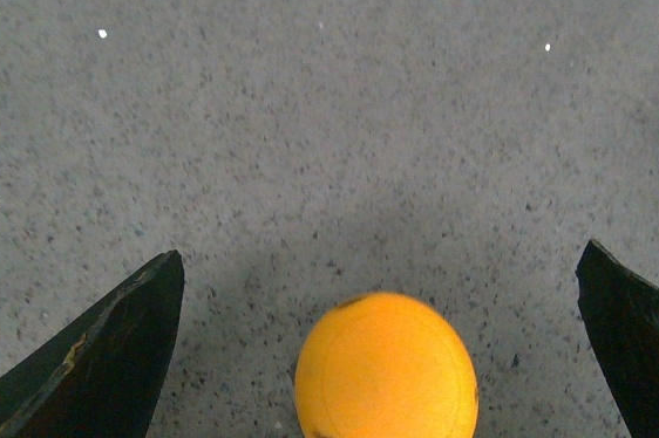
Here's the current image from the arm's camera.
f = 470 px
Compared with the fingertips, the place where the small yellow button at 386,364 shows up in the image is lower.
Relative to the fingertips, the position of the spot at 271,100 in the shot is higher.
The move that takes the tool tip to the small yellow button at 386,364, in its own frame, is 0.2 cm right, 1.0 cm down and 1.9 cm back.
